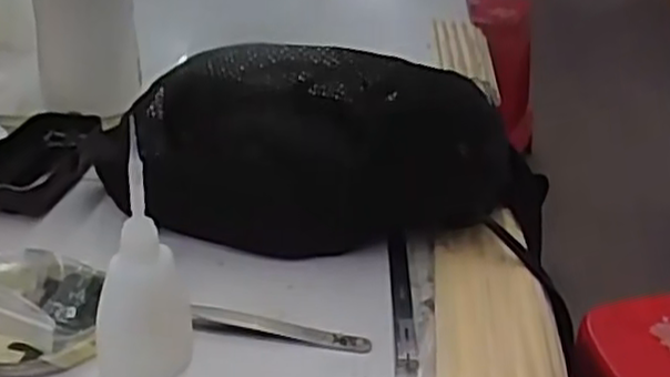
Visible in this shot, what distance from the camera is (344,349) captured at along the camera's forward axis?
404mm

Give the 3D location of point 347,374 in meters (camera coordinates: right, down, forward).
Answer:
(0.006, 0.091, 0.391)

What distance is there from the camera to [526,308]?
0.446 meters

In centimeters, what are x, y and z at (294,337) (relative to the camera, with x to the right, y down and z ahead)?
(-2.0, 7.5, 40.6)

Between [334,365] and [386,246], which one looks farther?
[386,246]

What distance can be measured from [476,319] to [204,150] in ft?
0.573

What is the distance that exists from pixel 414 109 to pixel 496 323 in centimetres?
12.7

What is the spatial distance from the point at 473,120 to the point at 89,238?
0.848 ft

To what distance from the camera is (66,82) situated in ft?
2.055

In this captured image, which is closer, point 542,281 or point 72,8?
point 542,281

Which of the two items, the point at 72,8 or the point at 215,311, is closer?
the point at 215,311

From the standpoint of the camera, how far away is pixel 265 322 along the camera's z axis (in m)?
0.410

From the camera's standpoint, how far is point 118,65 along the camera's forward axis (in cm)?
63.7

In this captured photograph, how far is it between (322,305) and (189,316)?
0.070 metres

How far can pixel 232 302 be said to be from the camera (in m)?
0.432

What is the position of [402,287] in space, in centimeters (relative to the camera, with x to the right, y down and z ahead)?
(3.7, 5.5, 43.9)

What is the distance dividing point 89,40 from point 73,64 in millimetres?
23

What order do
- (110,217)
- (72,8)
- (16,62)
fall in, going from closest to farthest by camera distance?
1. (110,217)
2. (72,8)
3. (16,62)

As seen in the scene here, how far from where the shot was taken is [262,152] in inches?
17.52

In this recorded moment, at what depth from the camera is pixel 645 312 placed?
0.948 metres

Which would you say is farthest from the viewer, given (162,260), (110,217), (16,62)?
(16,62)

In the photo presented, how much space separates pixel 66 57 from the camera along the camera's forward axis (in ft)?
2.017

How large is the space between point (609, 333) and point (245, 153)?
2.034ft
